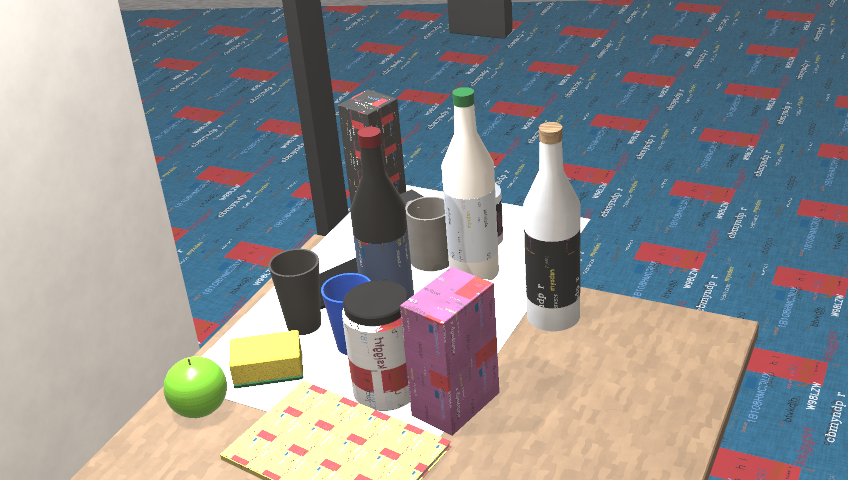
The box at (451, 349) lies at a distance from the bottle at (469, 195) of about 1.1 feet.
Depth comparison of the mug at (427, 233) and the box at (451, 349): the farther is the mug.
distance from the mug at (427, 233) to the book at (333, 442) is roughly 1.3 feet
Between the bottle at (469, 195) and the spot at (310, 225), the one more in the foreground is the bottle at (469, 195).
